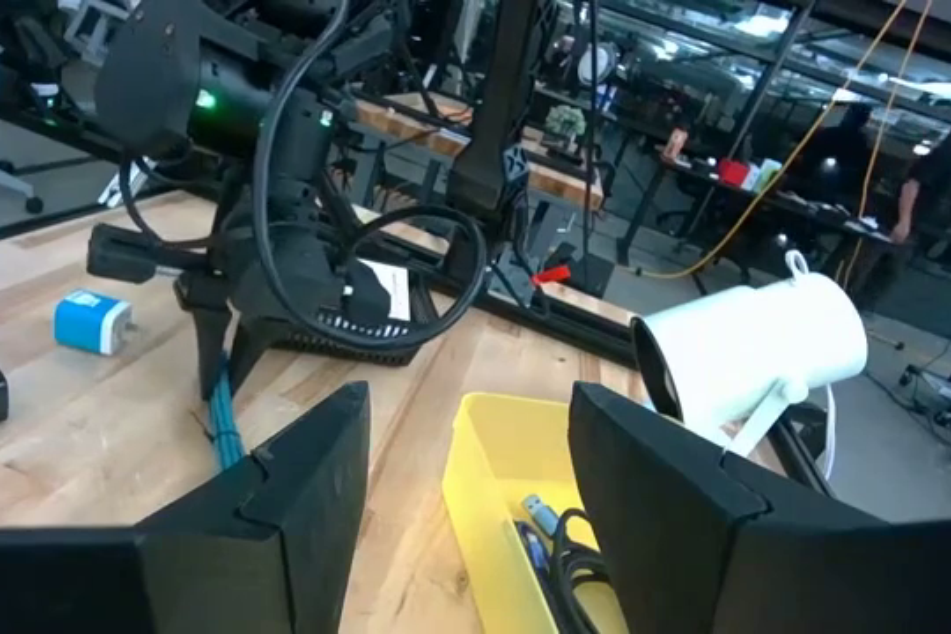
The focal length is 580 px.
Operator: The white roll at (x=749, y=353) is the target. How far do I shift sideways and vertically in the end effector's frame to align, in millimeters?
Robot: It's 237 millimeters right and 127 millimeters down in the gripper's frame.
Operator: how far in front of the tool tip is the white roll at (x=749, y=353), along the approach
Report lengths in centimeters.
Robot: Around 30.4 centimeters forward.
